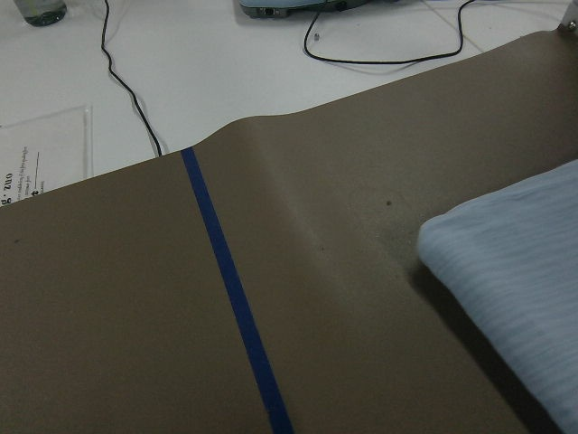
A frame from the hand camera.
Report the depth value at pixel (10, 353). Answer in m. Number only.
0.25
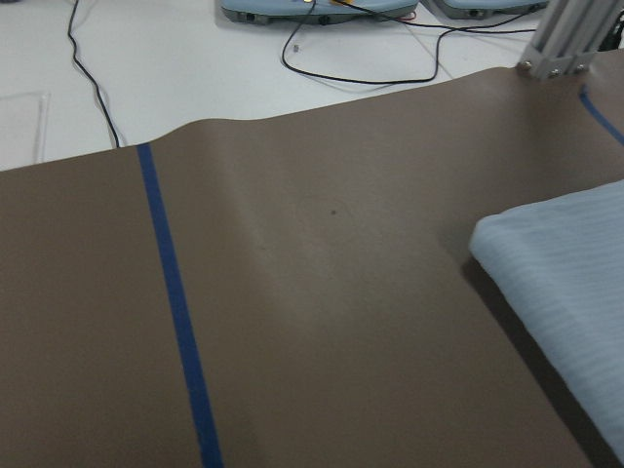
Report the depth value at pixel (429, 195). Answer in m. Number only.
0.35
